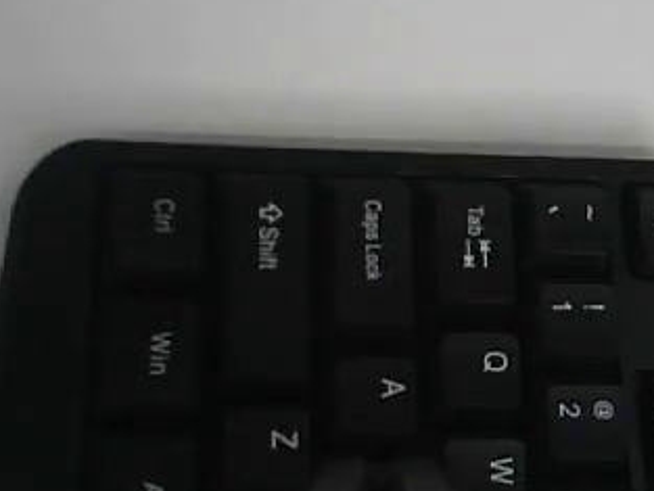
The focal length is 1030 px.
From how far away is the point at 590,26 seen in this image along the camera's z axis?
0.752ft

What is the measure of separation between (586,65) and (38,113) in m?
0.12

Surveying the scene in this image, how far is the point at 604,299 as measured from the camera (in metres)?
0.19

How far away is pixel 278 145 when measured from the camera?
210mm

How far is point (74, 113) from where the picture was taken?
0.20m

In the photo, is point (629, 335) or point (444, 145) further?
point (444, 145)

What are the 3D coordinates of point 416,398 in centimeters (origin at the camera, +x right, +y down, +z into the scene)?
(1.6, 2.7, 17.8)

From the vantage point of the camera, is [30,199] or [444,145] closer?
[30,199]

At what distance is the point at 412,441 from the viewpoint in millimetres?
176

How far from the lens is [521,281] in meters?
0.19

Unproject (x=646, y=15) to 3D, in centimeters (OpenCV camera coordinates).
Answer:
(7.2, -5.1, 23.2)

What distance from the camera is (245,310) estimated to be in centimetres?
17.9

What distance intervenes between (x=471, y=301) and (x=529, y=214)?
0.069 feet

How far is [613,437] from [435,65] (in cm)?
8.8

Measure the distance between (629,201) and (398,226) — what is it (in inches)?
1.80

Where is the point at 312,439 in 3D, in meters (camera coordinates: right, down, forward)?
(-0.003, 0.033, 0.175)

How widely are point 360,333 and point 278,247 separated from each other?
0.02 metres

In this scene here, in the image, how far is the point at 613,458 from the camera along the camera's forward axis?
0.18 m

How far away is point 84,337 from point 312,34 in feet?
0.27

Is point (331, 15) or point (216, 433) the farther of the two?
point (331, 15)

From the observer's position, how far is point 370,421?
0.18m
